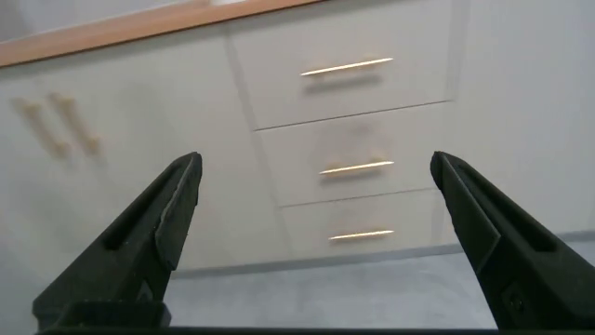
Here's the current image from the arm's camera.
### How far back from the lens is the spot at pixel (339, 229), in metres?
0.858 m

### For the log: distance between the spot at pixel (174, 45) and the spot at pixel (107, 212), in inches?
20.8 in

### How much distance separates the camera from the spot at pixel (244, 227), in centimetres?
86.0 cm

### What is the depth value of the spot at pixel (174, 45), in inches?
21.9 in

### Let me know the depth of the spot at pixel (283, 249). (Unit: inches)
36.2 in

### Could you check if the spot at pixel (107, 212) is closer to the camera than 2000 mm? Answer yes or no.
Yes

